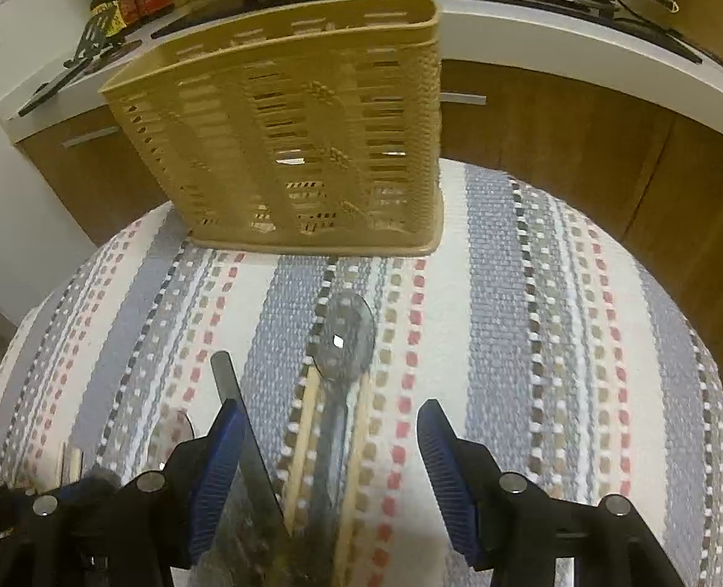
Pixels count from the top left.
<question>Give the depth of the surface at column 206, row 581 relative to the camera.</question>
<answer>~0.140m</answer>
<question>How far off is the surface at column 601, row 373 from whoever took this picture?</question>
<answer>~0.180m</answer>
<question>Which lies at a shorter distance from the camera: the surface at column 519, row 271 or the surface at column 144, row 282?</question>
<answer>the surface at column 519, row 271</answer>
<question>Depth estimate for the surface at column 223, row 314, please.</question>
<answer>~0.234m</answer>
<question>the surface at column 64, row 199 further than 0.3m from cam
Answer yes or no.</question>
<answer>yes</answer>
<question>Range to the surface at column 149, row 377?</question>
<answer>~0.214m</answer>
